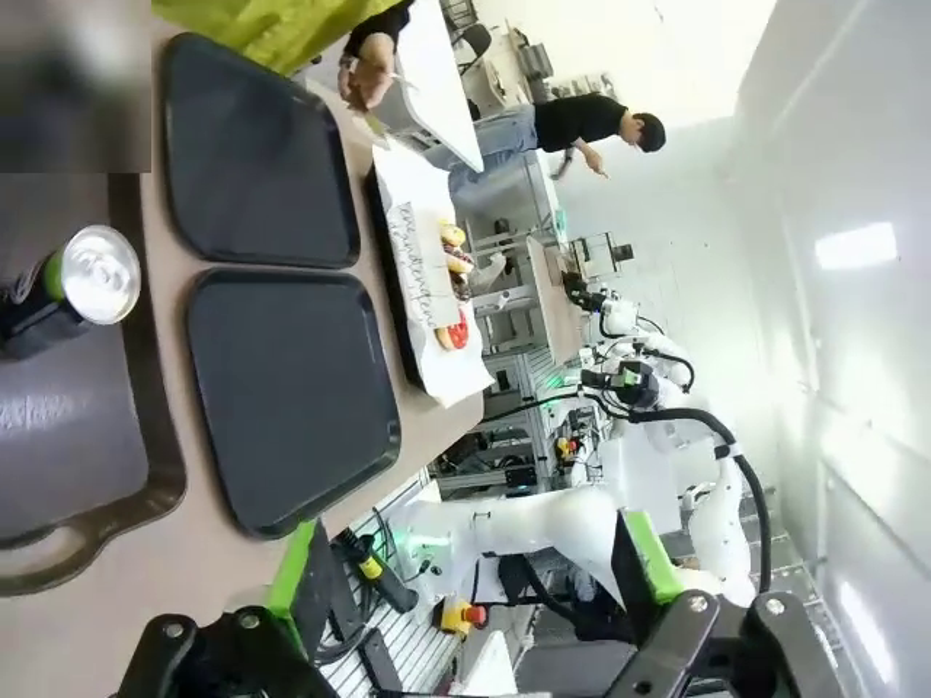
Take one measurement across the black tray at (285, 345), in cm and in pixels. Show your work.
Actual size ≈ 25.9 cm
Opposite edges: (267, 273), (323, 508)
Size in pixels = √((323 − 267)² + (508 − 273)²) = 242 px
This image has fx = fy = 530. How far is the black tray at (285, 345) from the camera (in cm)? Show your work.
Distance from the camera = focal length × actual size / size in pixels = 530 × 25.9 / 242 = 56.7 cm
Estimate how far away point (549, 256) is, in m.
2.741
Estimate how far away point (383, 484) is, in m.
0.678
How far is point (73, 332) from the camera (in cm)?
23.4
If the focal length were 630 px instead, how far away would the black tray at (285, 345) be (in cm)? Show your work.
Distance from the camera = focal length × actual size / size in pixels = 630 × 25.9 / 242 = 67.4 cm
